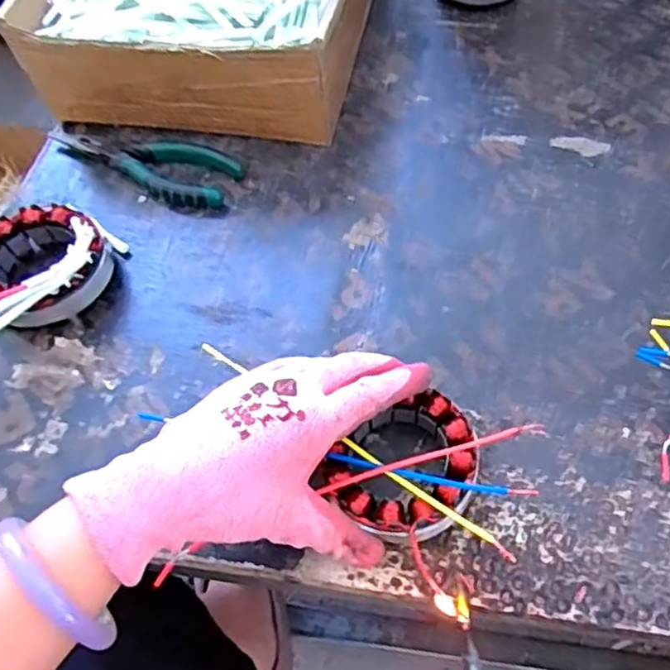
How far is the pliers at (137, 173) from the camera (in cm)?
50.4
